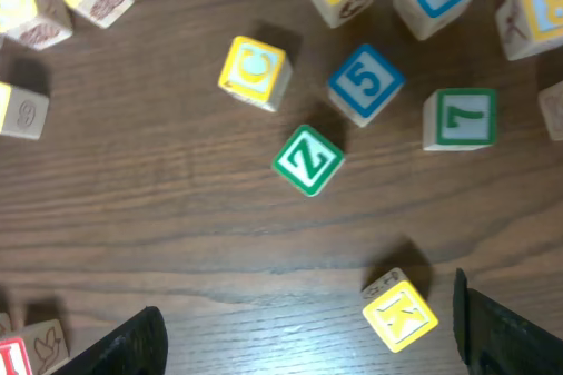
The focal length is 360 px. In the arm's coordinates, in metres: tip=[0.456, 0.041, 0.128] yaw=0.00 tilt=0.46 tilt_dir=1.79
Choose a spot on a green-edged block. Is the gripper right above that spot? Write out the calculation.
Green-edged block: at (307, 163)
Going straight down, the gripper lands at: (324, 257)
Gap right in the image ≈ -0.008 m
Gap up in the image ≈ 0.056 m
Image right, in the arm's axes = (cos(yaw), sin(yaw)) = (cos(0.00), sin(0.00)) = (1.000, 0.000)
Image up, in the arm's axes = (-sin(yaw), cos(yaw)) = (0.000, 1.000)
Move = gap right × image right + gap up × image up = -0.008 × (1.000, 0.000) + 0.056 × (0.000, 1.000) = (-0.008, 0.056) m
New position = tip + move = (0.456, 0.041) + (-0.008, 0.056) = (0.448, 0.097) m
Distance to move = √((-0.008)² + 0.056²) = 0.057 m
Lined up (within 0.02 m)? 0.057 ≥ 0.02, so no
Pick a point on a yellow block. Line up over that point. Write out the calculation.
Yellow block: at (398, 315)
Going straight down, the gripper lands at: (324, 257)
Gap right in the image ≈ 0.041 m
Gap up in the image ≈ -0.027 m
Image right, in the arm's axes = (cos(yaw), sin(yaw)) = (cos(0.00), sin(0.00)) = (1.000, 0.000)
Image up, in the arm's axes = (-sin(yaw), cos(yaw)) = (0.000, 1.000)
Move = gap right × image right + gap up × image up = 0.041 × (1.000, 0.000) + (-0.027) × (0.000, 1.000) = (0.041, -0.027) m
New position = tip + move = (0.456, 0.041) + (0.041, -0.027) = (0.497, 0.014) m
Distance to move = √(0.041² + (-0.027)²) = 0.049 m
Lined up already (within 0.02 m)? 0.049 ≥ 0.02, so no
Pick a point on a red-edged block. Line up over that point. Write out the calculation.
Red-edged block: at (6, 352)
Going straight down, the gripper lands at: (324, 257)
Gap right in the image ≈ -0.197 m
Gap up in the image ≈ -0.059 m
Image right, in the arm's axes = (cos(yaw), sin(yaw)) = (cos(0.00), sin(0.00)) = (1.000, 0.000)
Image up, in the arm's axes = (-sin(yaw), cos(yaw)) = (0.000, 1.000)
Move = gap right × image right + gap up × image up = -0.197 × (1.000, 0.000) + (-0.059) × (0.000, 1.000) = (-0.197, -0.059) m
New position = tip + move = (0.456, 0.041) + (-0.197, -0.059) = (0.259, -0.018) m
Distance to move = √((-0.197)² + (-0.059)²) = 0.206 m
Lined up already (within 0.02 m)? 0.206 ≥ 0.02, so no
